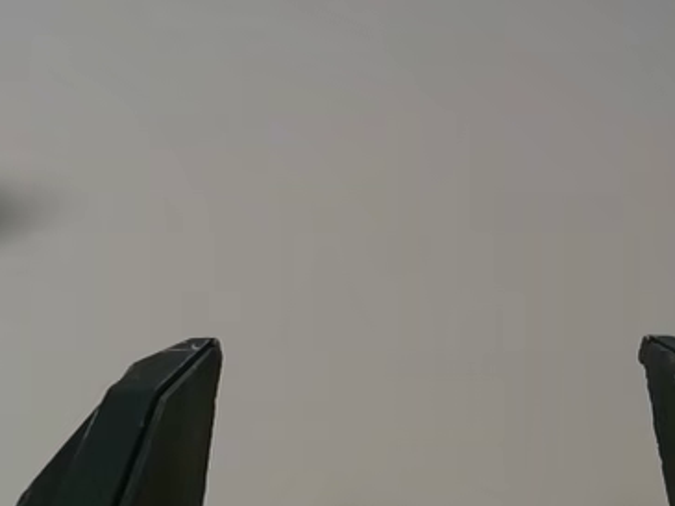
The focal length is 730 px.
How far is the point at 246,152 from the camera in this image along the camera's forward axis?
318mm

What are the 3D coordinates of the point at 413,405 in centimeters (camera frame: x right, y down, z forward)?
(2.3, 4.7, 21.9)

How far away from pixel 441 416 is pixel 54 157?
19.7 cm

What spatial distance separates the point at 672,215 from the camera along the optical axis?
0.291 metres

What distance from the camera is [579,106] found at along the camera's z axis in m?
0.355

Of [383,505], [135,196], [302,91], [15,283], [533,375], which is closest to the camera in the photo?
[383,505]

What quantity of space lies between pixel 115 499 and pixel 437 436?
144 mm

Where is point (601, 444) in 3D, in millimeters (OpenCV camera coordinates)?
(78, 57, 208)

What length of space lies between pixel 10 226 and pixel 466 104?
206mm

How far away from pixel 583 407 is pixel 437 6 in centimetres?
28.8

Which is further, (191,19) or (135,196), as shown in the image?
(191,19)

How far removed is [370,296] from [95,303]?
0.306 feet

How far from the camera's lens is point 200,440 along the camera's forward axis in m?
0.109

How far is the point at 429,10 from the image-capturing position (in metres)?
0.430

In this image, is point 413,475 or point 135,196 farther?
point 135,196

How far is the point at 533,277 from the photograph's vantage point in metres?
0.262

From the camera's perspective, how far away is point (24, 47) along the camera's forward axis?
0.383 m

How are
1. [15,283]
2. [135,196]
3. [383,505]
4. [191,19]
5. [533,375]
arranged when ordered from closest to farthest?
[383,505]
[533,375]
[15,283]
[135,196]
[191,19]

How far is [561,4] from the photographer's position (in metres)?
0.443

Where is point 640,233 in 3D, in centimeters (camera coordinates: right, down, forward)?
(11.9, -0.7, 28.3)

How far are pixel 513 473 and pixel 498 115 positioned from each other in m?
0.194

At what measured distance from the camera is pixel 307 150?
1.051ft

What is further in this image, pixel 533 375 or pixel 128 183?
pixel 128 183
